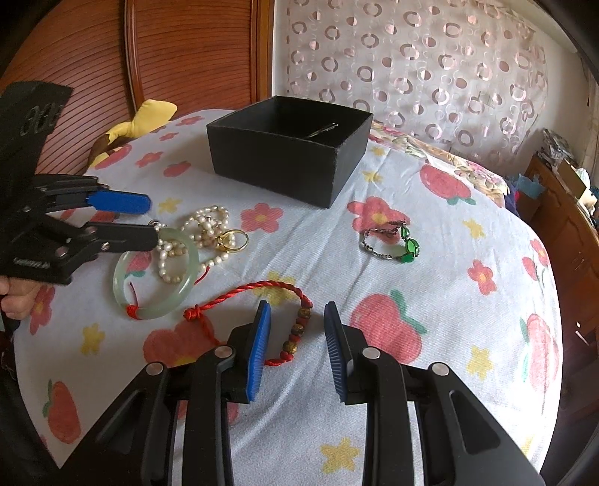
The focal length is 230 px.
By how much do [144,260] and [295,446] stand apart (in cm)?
15.9

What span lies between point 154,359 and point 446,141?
84.79 inches

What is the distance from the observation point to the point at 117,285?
128 mm

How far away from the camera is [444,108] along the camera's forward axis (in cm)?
129.2

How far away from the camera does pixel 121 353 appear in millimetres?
101

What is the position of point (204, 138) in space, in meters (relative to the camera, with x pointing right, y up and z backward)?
(-0.138, 0.168, -0.290)

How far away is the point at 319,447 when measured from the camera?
3.23 inches

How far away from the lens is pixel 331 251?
161mm

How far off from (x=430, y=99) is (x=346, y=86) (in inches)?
28.48

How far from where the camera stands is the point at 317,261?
6.11 inches

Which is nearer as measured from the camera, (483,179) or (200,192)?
(200,192)

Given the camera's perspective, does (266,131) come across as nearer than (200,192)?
No

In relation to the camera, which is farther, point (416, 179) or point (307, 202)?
point (416, 179)

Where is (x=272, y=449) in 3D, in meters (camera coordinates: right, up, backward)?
(-0.013, -0.095, -0.081)

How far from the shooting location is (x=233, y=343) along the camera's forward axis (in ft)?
0.282

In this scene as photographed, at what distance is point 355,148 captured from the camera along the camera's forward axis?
7.68 inches

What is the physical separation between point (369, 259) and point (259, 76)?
1.357 meters

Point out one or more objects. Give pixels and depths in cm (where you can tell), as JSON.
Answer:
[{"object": "pearl strand", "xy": [210, 224]}, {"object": "bedspread", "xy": [449, 299], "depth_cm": 13.8}, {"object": "wooden headboard", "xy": [187, 56]}, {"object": "green-stone bracelet", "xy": [406, 247]}, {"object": "black open box", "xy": [285, 165], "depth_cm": 17.4}, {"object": "yellow plush toy", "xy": [150, 116], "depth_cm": 48.6}]
